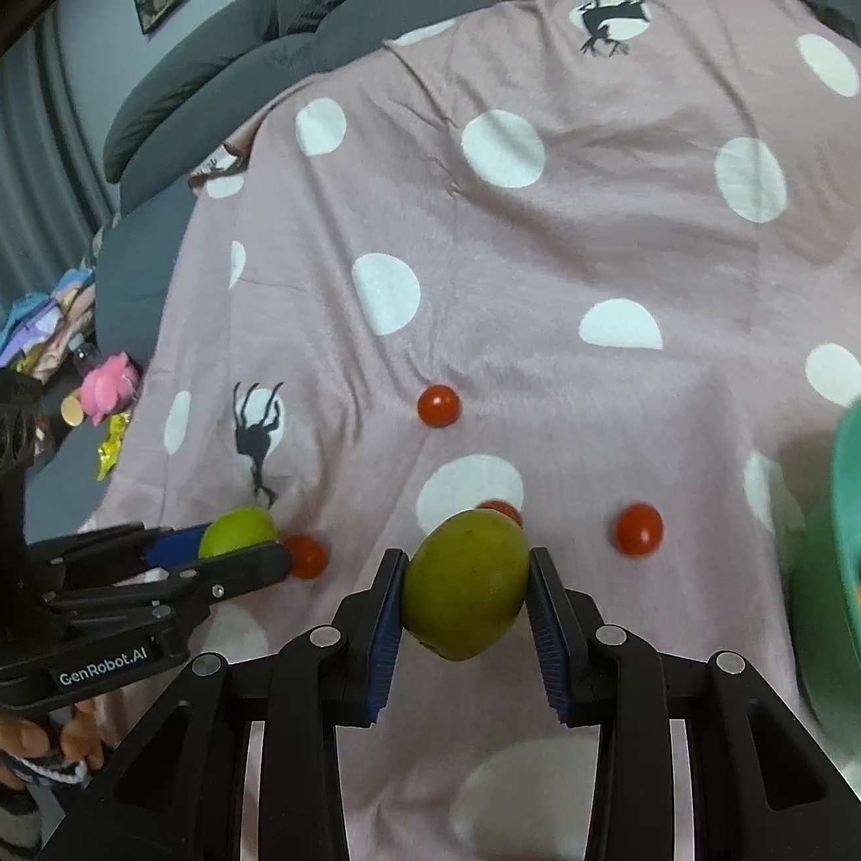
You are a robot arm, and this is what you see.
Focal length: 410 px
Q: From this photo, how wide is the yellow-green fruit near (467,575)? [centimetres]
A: 3.2 cm
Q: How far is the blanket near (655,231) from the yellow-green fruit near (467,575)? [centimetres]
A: 29.6 cm
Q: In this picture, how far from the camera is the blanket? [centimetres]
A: 25.7 cm
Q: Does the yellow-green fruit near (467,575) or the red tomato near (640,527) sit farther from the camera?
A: the red tomato
